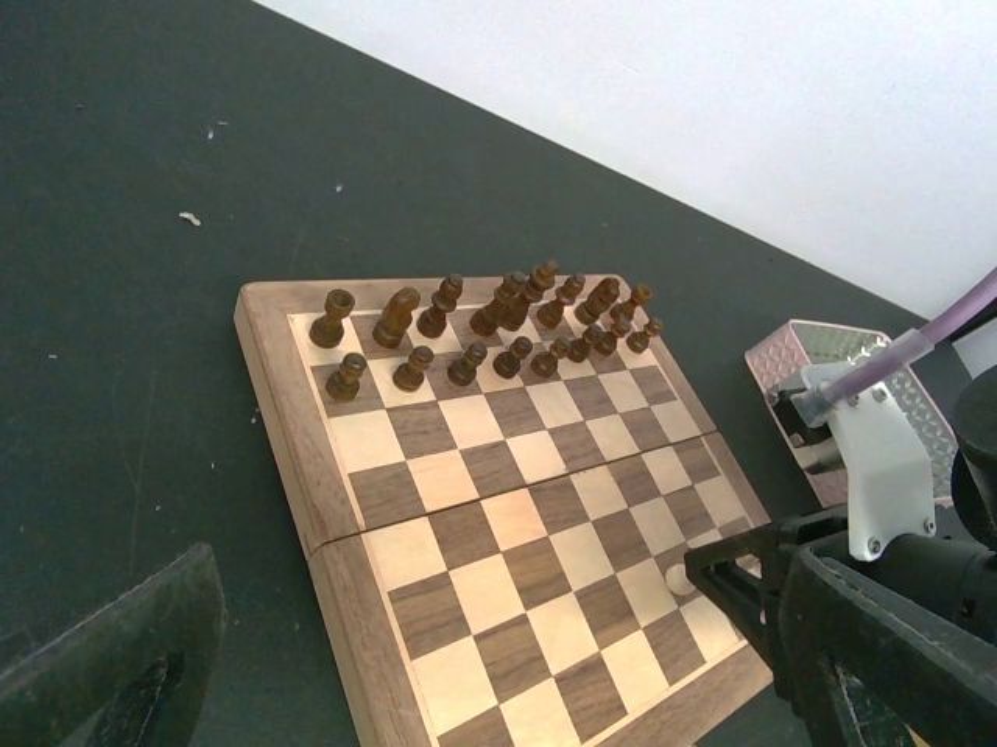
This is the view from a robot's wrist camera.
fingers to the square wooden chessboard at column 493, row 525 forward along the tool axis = 6.7 in.
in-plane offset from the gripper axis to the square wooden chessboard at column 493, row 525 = 0.3 in to the left, then 4.9 in down.
